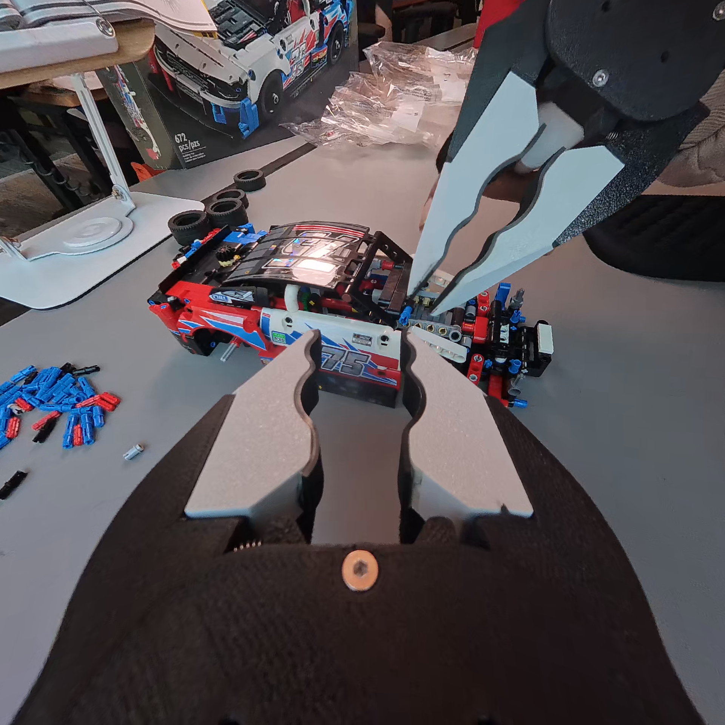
Question: Looking at this photo, would you say the spot at column 129, row 386 is nearer to the camera than the spot at column 650, row 559? Answer yes or no.
Answer: No

Question: Report the depth value at the spot at column 125, row 574. I need it in cm.
Answer: ~5.3 cm

Question: So how far away from us is the spot at column 37, row 9 in this picture? I need it in cm.
Answer: ~23.8 cm

